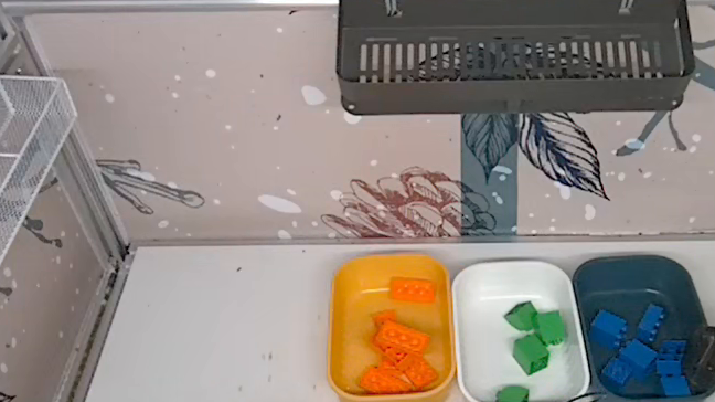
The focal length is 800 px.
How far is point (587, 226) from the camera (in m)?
1.26
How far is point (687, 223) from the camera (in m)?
1.26
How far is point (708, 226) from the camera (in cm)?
127.5
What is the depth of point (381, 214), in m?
1.25
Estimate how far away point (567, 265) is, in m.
1.11
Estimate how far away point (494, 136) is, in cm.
114.8
